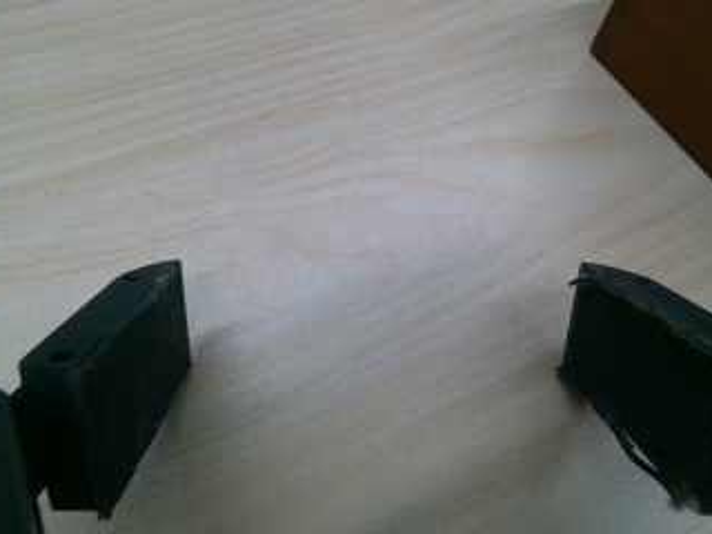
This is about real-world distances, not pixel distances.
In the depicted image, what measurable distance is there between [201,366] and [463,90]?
104 mm

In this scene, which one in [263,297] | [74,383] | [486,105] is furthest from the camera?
[486,105]

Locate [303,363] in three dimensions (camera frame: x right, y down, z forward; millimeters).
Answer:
(-11, 20, 99)

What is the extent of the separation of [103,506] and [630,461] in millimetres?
90

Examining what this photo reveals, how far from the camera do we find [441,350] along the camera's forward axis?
101 millimetres

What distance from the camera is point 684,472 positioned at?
2.59 inches

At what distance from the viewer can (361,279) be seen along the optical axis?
109 millimetres

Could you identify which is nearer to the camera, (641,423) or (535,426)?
(641,423)

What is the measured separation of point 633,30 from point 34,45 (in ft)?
0.572

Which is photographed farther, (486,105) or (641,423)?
(486,105)

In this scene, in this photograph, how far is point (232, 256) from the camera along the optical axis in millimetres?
110

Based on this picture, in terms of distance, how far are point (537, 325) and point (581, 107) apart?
0.231 ft

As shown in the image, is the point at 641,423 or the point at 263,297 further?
the point at 263,297

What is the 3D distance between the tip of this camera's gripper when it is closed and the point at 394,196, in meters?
0.025

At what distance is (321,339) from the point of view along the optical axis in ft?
0.333

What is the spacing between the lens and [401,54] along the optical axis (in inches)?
5.75

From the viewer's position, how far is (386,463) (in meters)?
0.090

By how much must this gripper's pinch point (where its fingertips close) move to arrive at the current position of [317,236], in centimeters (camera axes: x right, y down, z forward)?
(-1.5, -1.3, 0.1)

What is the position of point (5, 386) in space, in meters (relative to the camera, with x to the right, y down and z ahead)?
(-0.071, 0.024, 0.094)

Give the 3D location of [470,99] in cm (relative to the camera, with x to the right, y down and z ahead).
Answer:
(3.2, -4.8, 13.8)

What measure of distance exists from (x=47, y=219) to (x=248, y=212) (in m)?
0.049

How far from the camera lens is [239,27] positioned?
0.493ft

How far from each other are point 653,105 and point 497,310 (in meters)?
0.078

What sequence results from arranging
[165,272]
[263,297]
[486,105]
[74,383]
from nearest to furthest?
1. [74,383]
2. [165,272]
3. [263,297]
4. [486,105]

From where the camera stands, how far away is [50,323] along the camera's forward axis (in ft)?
0.330

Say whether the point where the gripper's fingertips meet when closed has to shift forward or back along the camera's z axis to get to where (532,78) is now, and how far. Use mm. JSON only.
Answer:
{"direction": "forward", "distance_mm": 30}

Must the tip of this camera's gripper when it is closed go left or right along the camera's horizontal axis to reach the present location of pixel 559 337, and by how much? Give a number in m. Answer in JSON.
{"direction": "right", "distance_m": 0.037}
